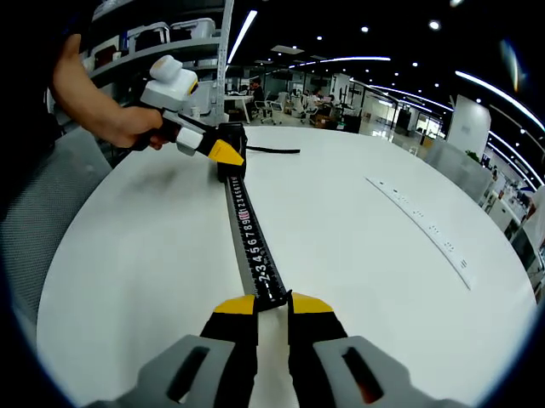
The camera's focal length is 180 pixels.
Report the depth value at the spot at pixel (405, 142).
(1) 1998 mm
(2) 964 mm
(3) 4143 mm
(3) 4143 mm
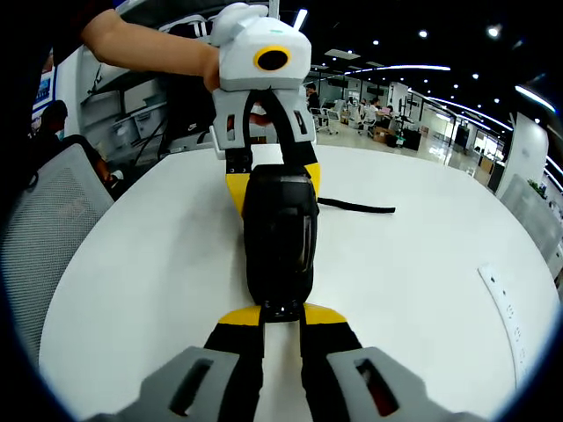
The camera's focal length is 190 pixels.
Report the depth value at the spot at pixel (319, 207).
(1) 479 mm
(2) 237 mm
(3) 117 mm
(2) 237 mm
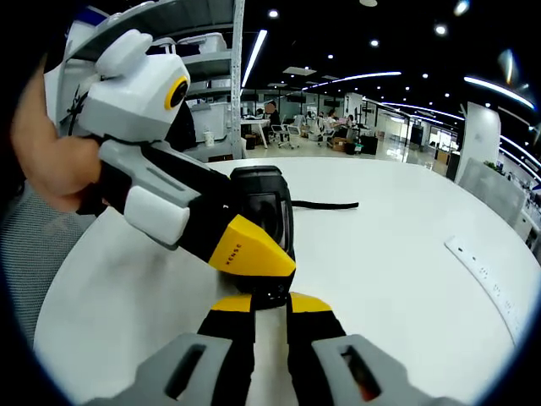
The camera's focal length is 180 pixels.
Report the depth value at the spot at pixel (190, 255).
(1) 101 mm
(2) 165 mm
(2) 165 mm
